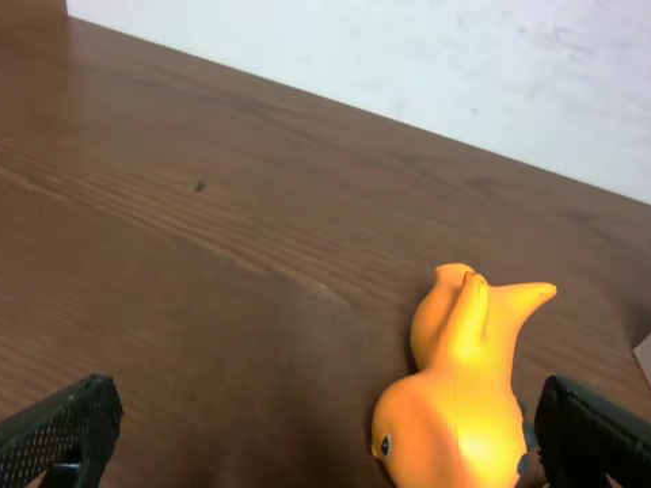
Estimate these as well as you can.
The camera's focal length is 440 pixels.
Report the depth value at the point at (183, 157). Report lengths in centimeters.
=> 41.0cm, roughly.
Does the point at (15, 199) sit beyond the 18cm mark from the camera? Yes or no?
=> yes
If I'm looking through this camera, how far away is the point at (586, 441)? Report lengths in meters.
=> It's about 0.079m away.
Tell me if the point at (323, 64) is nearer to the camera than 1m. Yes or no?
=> yes
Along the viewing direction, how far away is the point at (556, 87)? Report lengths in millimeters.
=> Looks like 504mm.
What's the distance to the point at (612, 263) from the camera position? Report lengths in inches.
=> I'd say 16.8in.
